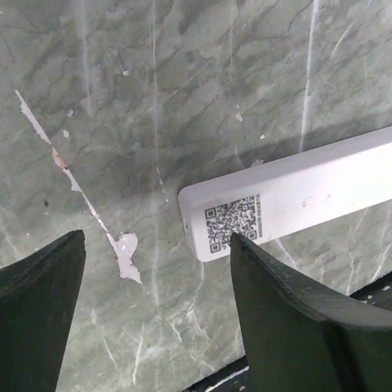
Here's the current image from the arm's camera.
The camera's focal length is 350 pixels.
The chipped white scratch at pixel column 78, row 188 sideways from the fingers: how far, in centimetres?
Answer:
left 3.7 cm
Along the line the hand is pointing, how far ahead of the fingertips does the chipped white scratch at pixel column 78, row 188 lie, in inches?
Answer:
~1.0 in
